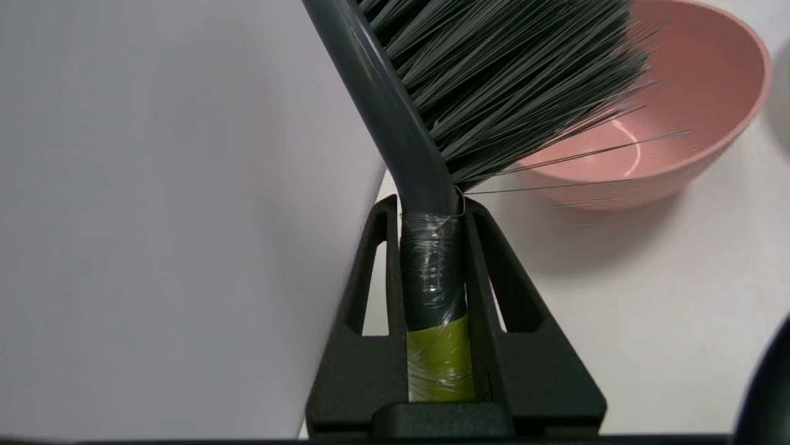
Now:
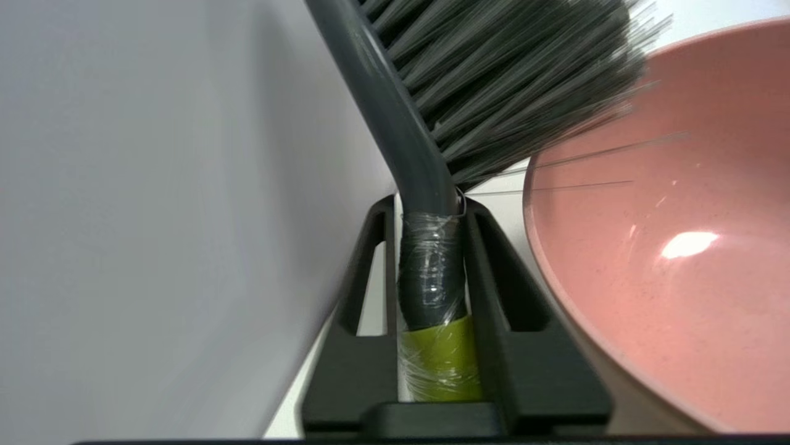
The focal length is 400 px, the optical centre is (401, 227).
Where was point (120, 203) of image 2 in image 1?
[280, 139]
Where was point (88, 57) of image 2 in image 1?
[262, 65]
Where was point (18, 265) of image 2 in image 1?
[254, 169]
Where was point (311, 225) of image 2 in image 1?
[357, 152]
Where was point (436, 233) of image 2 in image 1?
moved
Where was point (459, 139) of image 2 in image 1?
moved
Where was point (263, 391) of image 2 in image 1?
[347, 252]
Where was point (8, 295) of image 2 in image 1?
[253, 182]
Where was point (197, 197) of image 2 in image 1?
[307, 135]
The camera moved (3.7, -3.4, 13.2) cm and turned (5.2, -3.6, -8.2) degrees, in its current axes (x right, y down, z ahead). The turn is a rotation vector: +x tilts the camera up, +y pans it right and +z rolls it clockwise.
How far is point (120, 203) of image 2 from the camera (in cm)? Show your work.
Same point in image 1: (280, 139)
Lens distortion: small
Corrected for the turn = (280, 139) rotated by (-5.2, 3.6, 8.2) degrees = (319, 163)
Parallax in x = 319 - 120 = 199 px
Pixels from centre = 319 - 401 = -82 px
Depth = (focal length * move right - pixels from centre * move ahead) / parallax = (400 * 3.7 - (-82) * 13.2) / 199 = (1480 - (-1082.4)) / 199 = 2562.4 / 199 = 12.9 cm
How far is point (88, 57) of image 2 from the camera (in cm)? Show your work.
Same point in image 1: (262, 65)
Lens distortion: small
Corrected for the turn = (262, 65) rotated by (-5.2, 3.6, 8.2) degrees = (314, 93)
Parallax in x = 314 - 88 = 226 px
Pixels from centre = 314 - 401 = -87 px
Depth = (focal length * move right - pixels from centre * move ahead) / parallax = (400 * 3.7 - (-87) * 13.2) / 226 = (1480 - (-1148.4)) / 226 = 2628.4 / 226 = 11.6 cm
